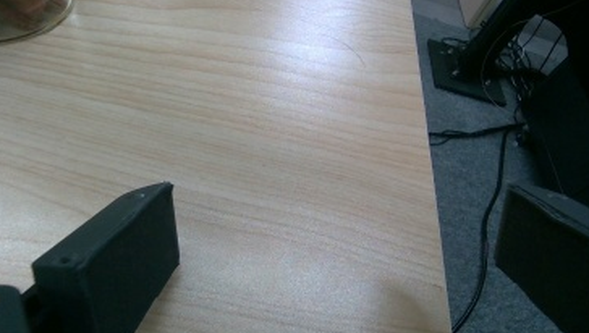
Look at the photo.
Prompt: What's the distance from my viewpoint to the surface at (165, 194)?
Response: ~8.1 centimetres.

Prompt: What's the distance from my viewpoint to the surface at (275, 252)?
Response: ~10.9 centimetres.

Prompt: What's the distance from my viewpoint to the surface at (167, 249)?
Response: ~8.2 centimetres.

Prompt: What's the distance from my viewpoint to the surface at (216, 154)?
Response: ~12.6 centimetres.

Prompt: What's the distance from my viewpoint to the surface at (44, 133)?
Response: ~11.8 centimetres.

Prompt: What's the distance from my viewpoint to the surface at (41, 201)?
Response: ~10.4 centimetres.

